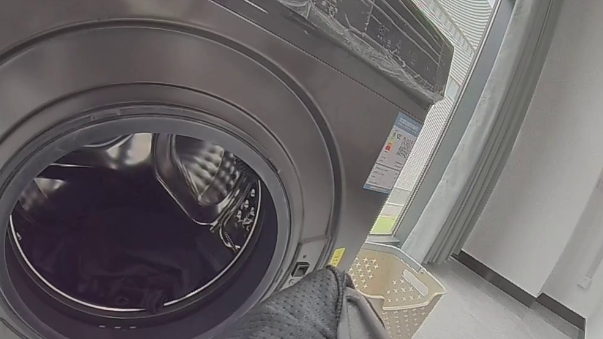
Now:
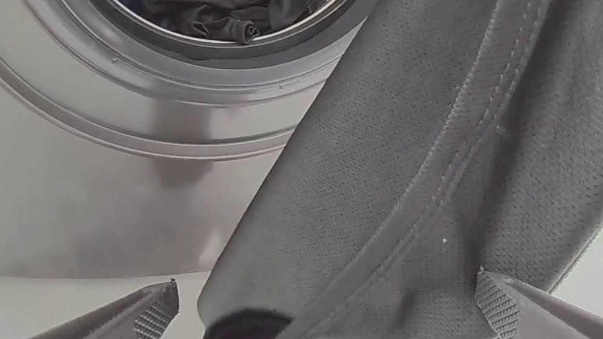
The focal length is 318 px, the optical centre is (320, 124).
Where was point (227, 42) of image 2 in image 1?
[141, 310]
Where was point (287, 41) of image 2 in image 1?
[186, 309]
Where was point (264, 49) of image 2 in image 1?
[168, 317]
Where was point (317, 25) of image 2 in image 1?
[208, 296]
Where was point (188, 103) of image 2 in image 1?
out of view
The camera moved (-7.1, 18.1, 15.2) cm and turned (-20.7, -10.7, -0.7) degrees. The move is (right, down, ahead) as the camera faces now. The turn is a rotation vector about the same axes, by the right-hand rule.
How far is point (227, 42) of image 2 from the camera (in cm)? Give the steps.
Same point in image 1: (141, 310)
Lens distortion: too large to triangulate
Estimated depth ≈ 30.8 cm
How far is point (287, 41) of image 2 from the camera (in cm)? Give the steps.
Same point in image 1: (186, 309)
Lens distortion: too large to triangulate
Estimated depth ≈ 31.8 cm
